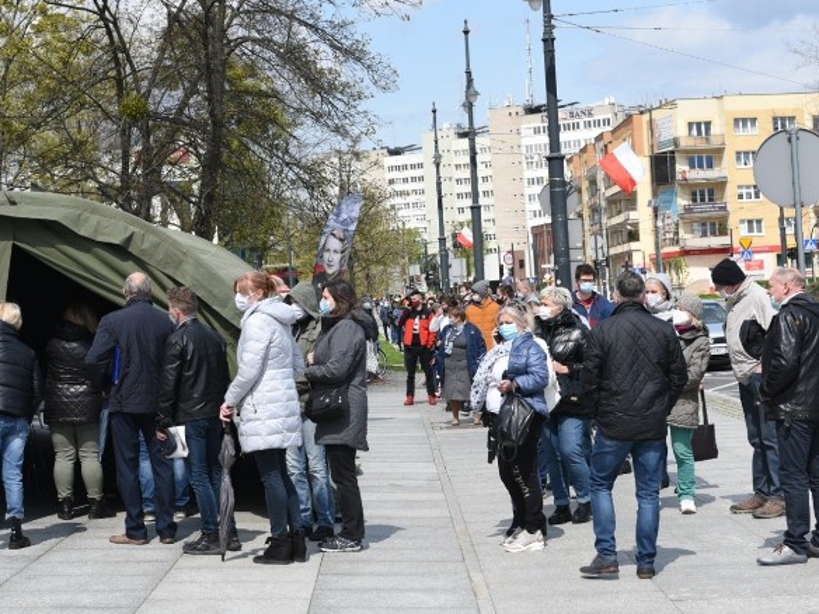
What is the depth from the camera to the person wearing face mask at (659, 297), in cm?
1175.8
